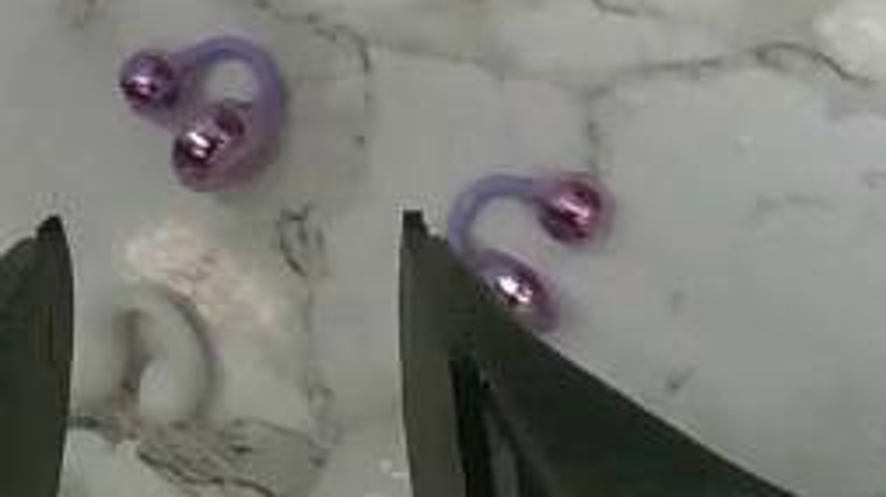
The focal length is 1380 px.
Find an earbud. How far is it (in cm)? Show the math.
Location: (229, 134)
Edge pixels: (183, 49), (248, 177)
Span in the image = sqrt((248 - 183)**2 + (177 - 49)**2) = 144 px
Real span ~ 2.7 cm
Depth = focal length * real span / span in the image = 1380 * 2.7 / 144 = 25.9 cm
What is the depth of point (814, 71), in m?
0.231
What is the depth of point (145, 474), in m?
0.259
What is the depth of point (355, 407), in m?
0.249
